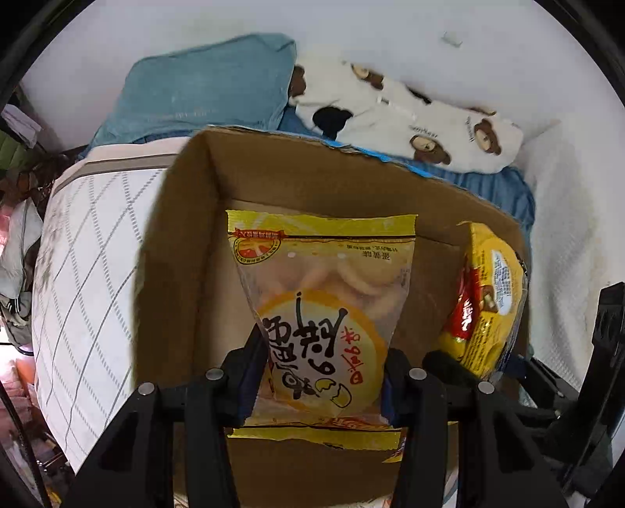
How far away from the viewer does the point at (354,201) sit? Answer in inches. 8.9 in
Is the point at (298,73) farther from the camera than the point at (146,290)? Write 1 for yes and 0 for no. 1
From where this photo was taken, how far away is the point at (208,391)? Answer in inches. 2.6 in
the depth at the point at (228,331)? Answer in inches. 8.1 in
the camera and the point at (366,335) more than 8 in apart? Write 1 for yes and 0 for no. 0
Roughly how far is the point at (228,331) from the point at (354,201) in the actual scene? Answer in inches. 6.7 in
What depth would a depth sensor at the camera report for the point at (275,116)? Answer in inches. 25.8 in
